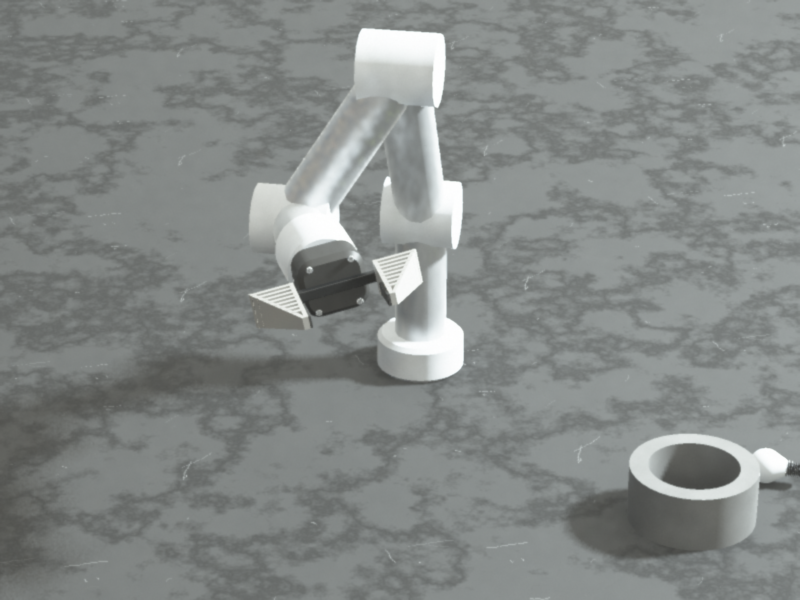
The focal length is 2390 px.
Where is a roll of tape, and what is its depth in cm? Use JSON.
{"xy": [693, 492], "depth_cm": 192.5}
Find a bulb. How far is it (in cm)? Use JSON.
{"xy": [774, 466], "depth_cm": 201.7}
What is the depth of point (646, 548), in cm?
193.9
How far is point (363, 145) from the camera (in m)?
1.98
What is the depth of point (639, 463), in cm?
196.6
